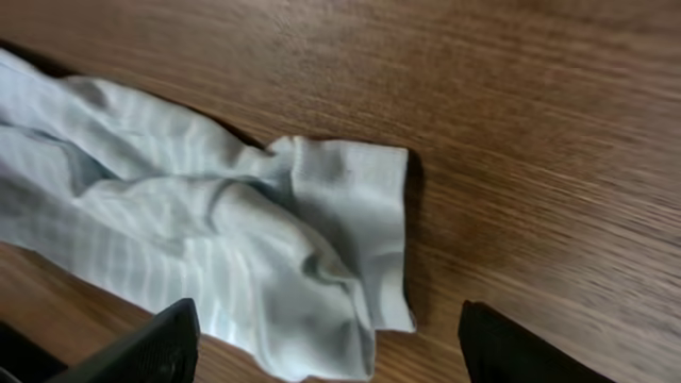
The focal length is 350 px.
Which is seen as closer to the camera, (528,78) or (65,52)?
(528,78)

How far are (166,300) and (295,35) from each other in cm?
12.8

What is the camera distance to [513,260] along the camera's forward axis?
0.096m

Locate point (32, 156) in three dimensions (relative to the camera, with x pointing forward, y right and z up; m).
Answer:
(0.153, -0.136, 0.015)

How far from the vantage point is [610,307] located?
9.0 centimetres

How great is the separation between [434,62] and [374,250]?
0.188 ft

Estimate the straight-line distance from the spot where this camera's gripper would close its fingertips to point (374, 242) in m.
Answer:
0.026

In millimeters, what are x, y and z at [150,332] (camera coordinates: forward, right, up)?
(71, -39, -29)

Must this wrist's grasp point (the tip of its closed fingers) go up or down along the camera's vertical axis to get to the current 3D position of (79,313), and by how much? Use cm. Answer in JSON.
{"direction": "down", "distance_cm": 5.6}

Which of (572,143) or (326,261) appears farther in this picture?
(326,261)

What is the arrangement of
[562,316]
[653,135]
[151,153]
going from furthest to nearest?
[151,153], [562,316], [653,135]

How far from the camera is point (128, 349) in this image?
0.209 feet

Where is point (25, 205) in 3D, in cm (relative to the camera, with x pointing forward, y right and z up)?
(17.1, -15.6, -0.8)

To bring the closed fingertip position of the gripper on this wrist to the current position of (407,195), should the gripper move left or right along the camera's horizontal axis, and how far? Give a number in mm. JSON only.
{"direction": "right", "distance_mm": 21}

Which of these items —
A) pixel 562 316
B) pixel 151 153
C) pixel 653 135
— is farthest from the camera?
pixel 151 153

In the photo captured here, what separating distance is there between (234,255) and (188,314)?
0.033m

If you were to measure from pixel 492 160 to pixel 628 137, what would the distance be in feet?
0.090

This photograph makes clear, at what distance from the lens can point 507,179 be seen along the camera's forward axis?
0.088m

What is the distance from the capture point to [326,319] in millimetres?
116

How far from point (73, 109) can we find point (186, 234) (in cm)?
6.8

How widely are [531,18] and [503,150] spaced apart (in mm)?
29

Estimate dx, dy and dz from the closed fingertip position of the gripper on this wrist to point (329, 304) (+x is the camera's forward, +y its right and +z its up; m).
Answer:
(0.020, -0.002, -0.003)

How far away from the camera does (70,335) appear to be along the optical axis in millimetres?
280

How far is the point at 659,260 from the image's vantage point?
81mm

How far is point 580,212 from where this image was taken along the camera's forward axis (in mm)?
84

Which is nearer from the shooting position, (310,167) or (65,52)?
(310,167)

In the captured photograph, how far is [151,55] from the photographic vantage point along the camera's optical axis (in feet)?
0.392
